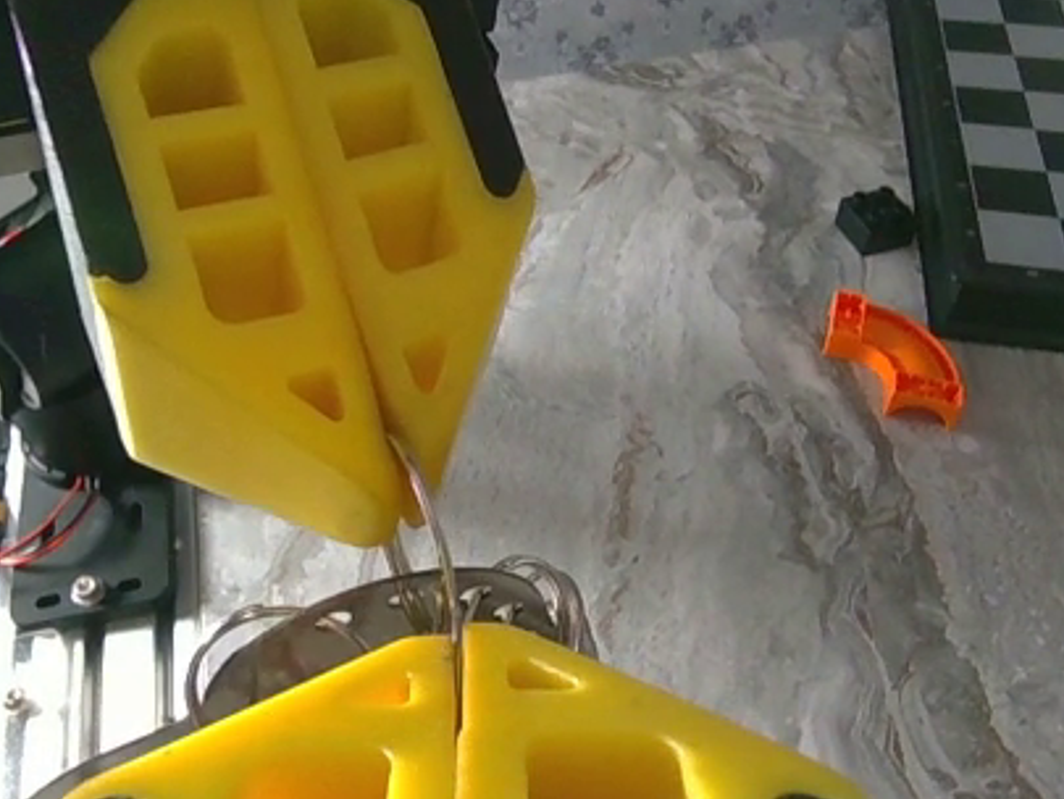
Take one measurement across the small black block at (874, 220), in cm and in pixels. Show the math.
True size: about 4.1 cm
Edges: (838, 228), (912, 213)
Size in the image = sqrt((912 - 838)^2 + (228 - 213)^2) = 76 px
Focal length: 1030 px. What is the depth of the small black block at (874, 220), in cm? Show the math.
Distance = focal length * true size / size in the image = 1030 * 4.1 / 76 = 55.6 cm
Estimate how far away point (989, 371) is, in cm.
51.7
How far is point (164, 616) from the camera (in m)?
0.445
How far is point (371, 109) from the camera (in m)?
0.119
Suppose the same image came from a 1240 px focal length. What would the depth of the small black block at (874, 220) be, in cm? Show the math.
Distance = focal length * true size / size in the image = 1240 * 4.1 / 76 = 66.9 cm
